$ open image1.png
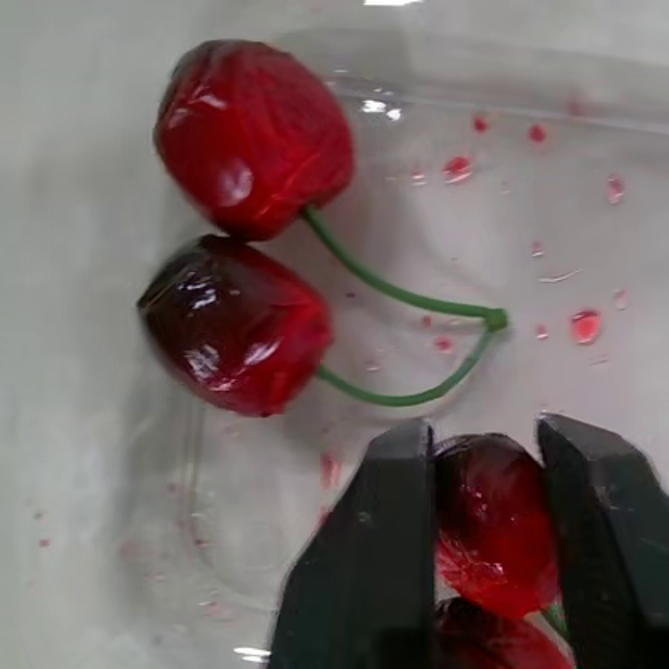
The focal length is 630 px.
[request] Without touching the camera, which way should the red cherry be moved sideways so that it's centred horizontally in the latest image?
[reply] right
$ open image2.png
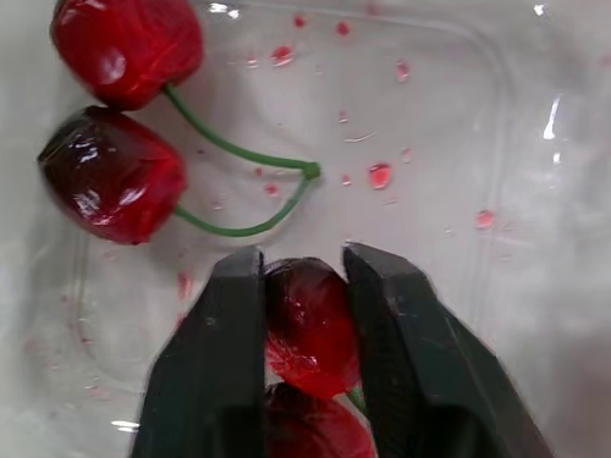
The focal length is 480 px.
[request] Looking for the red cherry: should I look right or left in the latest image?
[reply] left
